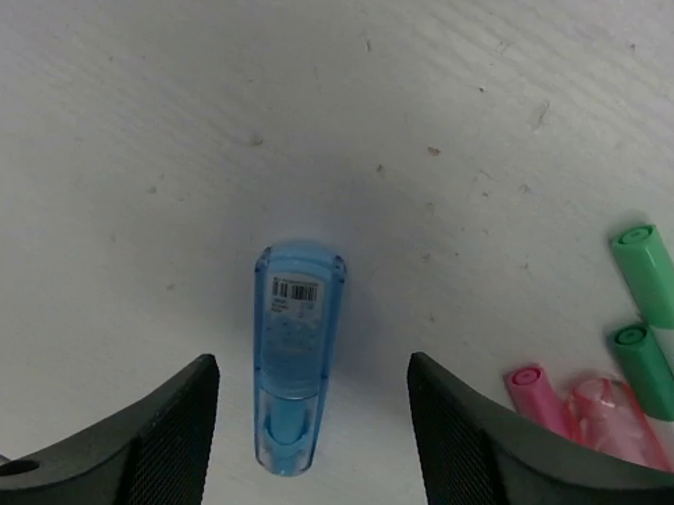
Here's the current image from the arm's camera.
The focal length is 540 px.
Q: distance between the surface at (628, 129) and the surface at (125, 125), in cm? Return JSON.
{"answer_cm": 14.0}

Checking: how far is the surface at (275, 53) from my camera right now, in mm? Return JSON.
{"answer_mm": 147}

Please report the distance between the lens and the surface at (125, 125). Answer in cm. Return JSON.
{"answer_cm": 15.6}

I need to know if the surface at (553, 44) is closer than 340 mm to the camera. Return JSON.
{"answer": true}

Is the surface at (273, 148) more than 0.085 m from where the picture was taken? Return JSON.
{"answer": true}

